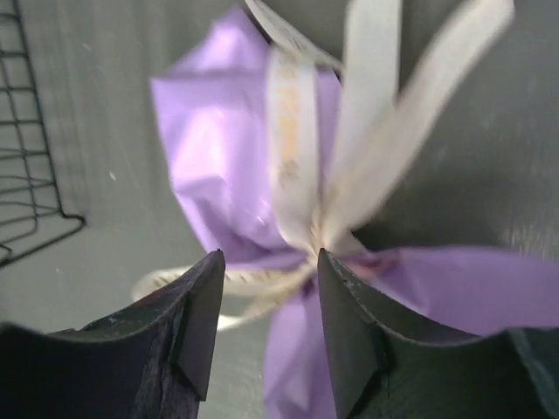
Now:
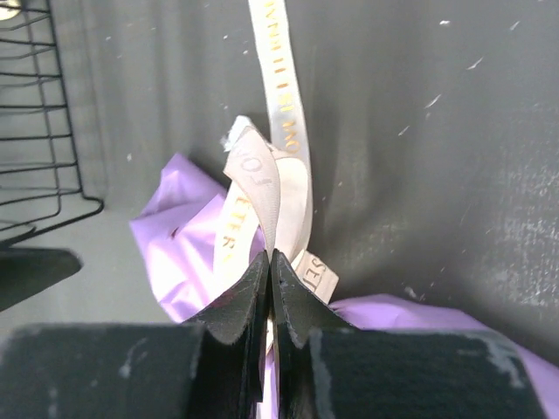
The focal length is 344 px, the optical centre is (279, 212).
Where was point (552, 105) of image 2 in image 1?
out of view
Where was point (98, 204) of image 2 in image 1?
[78, 222]
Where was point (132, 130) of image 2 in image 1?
[115, 148]
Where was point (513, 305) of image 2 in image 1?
hidden
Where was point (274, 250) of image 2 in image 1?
moved
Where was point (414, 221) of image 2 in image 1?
hidden
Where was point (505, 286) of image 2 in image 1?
hidden
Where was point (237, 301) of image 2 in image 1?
on the gripper
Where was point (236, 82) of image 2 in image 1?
hidden
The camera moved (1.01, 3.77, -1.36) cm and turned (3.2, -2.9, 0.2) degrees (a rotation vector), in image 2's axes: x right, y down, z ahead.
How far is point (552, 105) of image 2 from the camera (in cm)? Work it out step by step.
Same point in image 1: out of view, so can't triangulate
Depth ≈ 17.3 cm
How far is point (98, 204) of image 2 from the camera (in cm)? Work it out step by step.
Same point in image 1: (78, 222)
Lens distortion: small
Without the rotation = (78, 222) rotated by (-3.2, 2.9, -0.2) degrees = (100, 241)
Disparity in y = 241 - 204 = 37 px
Pixels from centre = 241 - 212 = 29 px
Depth = (focal length · move down - pixels from centre · move ahead) / disparity = (344 · 3.77 - 29 · (-1.36)) / 37 = (1296.88 - (-39.44)) / 37 = 1336.32 / 37 = 36.1 cm
